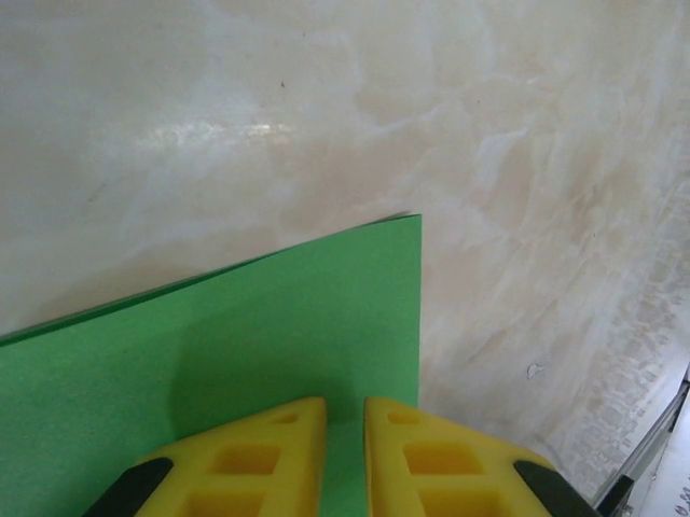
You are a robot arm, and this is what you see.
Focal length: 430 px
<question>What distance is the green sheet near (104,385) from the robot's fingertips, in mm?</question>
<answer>The gap is 51 mm.</answer>
